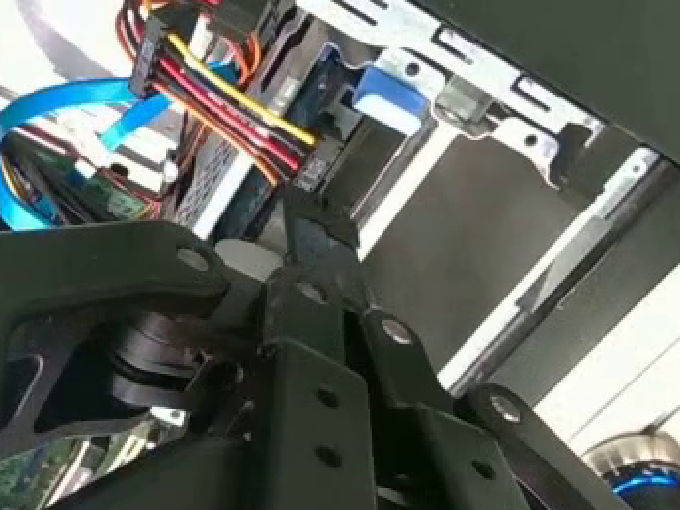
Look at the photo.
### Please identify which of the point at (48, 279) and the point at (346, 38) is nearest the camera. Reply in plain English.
The closer one is the point at (48, 279).

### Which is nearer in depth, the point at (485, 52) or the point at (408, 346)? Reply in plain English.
The point at (408, 346), I think.

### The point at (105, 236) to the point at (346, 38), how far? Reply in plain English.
Around 108 mm, point to point.

